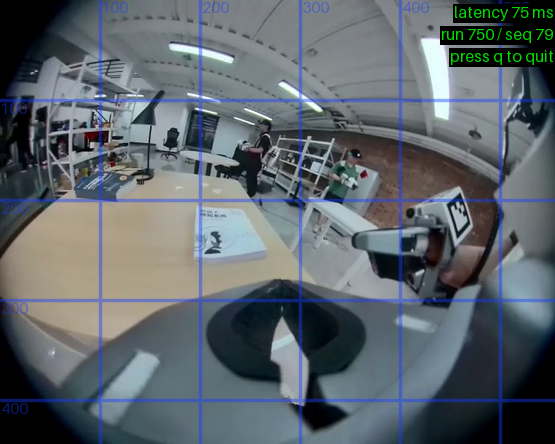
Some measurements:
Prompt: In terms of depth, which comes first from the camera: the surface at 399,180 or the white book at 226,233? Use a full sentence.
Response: When the surface at 399,180 and the white book at 226,233 are compared by distance to the camera, the closer is the white book at 226,233.

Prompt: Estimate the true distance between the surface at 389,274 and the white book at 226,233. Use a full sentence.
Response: The actual distance between the surface at 389,274 and the white book at 226,233 is close to 40.2 cm.

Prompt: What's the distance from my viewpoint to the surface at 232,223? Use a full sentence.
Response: Along the camera's viewing axis, the surface at 232,223 is 44.1 cm out.

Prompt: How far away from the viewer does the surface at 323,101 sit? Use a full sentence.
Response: From the viewpoint of this photo, the surface at 323,101 is 255.4 cm away.

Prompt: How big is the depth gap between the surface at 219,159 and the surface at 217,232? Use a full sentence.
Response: Compared with the surface at 217,232, the surface at 219,159 is farther from the lens by 148.6 cm.

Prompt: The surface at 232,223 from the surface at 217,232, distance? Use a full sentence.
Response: The actual distance between the surface at 232,223 and the surface at 217,232 is close to 7.9 cm.

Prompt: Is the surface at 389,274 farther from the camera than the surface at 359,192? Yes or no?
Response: No.

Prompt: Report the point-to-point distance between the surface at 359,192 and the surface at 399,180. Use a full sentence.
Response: The vector from the surface at 359,192 to the surface at 399,180 has a length of 104.0 cm.

